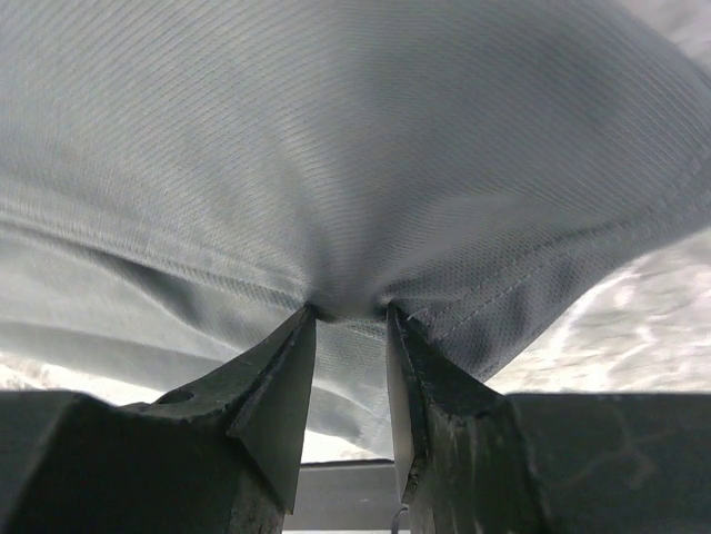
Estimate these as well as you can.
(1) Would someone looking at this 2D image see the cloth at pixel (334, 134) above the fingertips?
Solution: Yes.
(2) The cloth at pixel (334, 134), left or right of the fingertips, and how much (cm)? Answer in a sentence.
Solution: The lateral shift required before the jaws line up with the cloth at pixel (334, 134) is 0.2 centimeters to the left.
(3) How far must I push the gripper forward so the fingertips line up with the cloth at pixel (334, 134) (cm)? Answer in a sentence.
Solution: The gripper's remaining advance to be level with the cloth at pixel (334, 134) is 0.9 centimeters.
